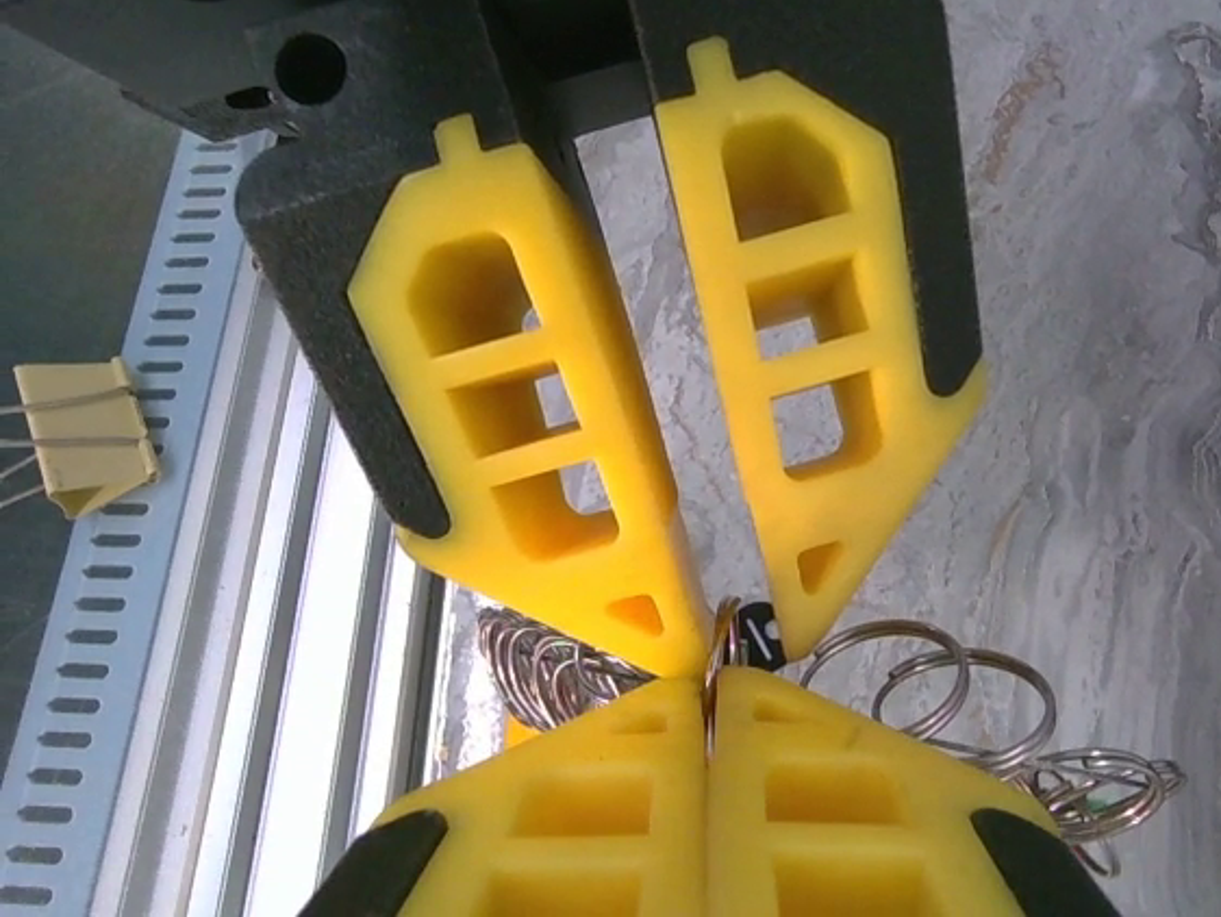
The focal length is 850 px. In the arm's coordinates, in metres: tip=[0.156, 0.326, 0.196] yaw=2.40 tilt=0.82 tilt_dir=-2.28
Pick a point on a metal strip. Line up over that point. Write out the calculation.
Metal strip: pixel (59, 787)
Where the gripper would land: (730, 728)
Error right in the picture ≈ -0.215 m
Error up in the picture ≈ -0.015 m
Picture right, in the arm's axes = (cos(yaw), sin(yaw)) = (cos(2.40), sin(2.40)) = (-0.737, 0.675)
Picture up, in the arm's axes = (-sin(yaw), cos(yaw)) = (-0.675, -0.737)
Move = error right × picture right + error up × picture up = -0.215 × (-0.737, 0.675) + (-0.015) × (-0.675, -0.737) = (0.169, -0.134) m
Target = tip + move = (0.156, 0.326) + (0.169, -0.134) = (0.325, 0.192) m
Distance to move = √(0.169² + (-0.134)²) = 0.216 m
Lined up to begin with (within 0.02 m)? 0.216 ≥ 0.02, so no
